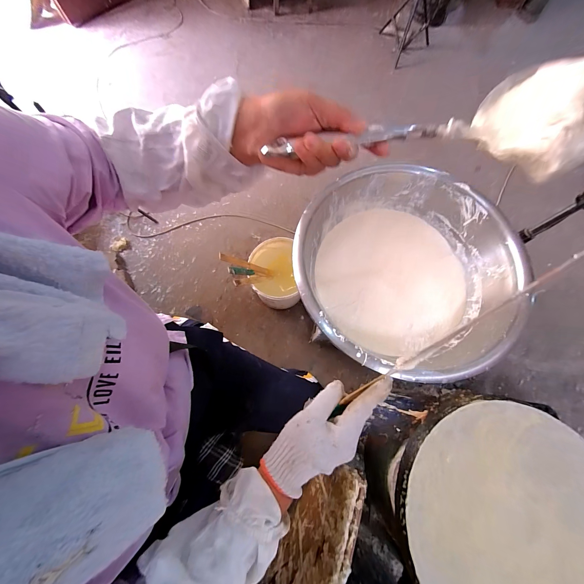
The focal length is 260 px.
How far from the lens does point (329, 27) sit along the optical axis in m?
2.033

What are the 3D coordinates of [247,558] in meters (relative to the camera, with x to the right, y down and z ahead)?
(-0.046, 0.270, 0.260)

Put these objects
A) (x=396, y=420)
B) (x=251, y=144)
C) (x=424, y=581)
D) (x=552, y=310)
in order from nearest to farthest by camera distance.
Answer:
(x=251, y=144) → (x=424, y=581) → (x=396, y=420) → (x=552, y=310)

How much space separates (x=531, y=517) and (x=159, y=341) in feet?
2.092

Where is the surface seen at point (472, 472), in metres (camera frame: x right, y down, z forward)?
(0.310, 0.309, 0.439)

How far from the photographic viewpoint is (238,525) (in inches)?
10.49

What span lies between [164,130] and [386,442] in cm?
70.8

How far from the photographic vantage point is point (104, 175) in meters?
0.289

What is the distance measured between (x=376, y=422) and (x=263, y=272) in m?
0.653

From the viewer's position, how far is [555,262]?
1365mm

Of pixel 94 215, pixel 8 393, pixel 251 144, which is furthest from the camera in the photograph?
pixel 94 215

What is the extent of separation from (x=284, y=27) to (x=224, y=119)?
2.596 metres

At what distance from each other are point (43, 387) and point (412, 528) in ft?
1.787

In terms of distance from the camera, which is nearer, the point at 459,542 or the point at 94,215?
the point at 94,215

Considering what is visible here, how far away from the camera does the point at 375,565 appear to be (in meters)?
0.679

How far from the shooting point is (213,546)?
26.4cm

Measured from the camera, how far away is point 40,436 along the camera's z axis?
187 mm

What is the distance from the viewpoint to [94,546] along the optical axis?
168 millimetres

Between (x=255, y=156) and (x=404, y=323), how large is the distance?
0.648m

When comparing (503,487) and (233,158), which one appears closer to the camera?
(233,158)

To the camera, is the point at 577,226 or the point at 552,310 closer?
the point at 552,310

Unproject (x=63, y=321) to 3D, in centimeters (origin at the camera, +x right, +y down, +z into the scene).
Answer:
(-15.2, 2.0, 17.0)

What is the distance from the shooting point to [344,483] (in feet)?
1.796
